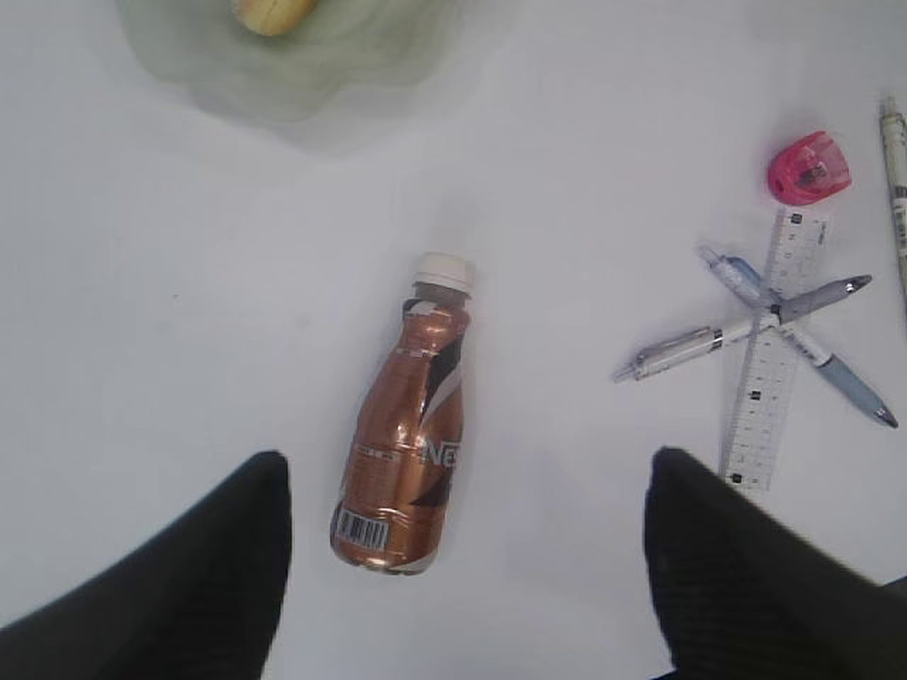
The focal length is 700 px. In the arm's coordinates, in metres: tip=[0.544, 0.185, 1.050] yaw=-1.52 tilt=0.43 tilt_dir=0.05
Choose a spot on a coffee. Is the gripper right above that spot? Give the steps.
Coffee: at (411, 441)
Where the gripper would land: (458, 408)
Error right in the picture ≈ -0.024 m
Error up in the picture ≈ -0.016 m
Picture right, in the arm's axes = (cos(yaw), sin(yaw)) = (cos(-1.52), sin(-1.52)) = (0.051, -0.999)
Picture up, in the arm's axes = (-sin(yaw), cos(yaw)) = (0.999, 0.051)
Move = error right · picture right + error up · picture up = -0.024 · (0.051, -0.999) + (-0.016) · (0.999, 0.051) = (-0.017, 0.023) m
Target = tip + move = (0.544, 0.185) + (-0.017, 0.023) = (0.527, 0.208) m
Distance to move = √((-0.017)² + 0.023²) = 0.029 m
Lined up (within 0.02 m)? 0.029 ≥ 0.02, so no
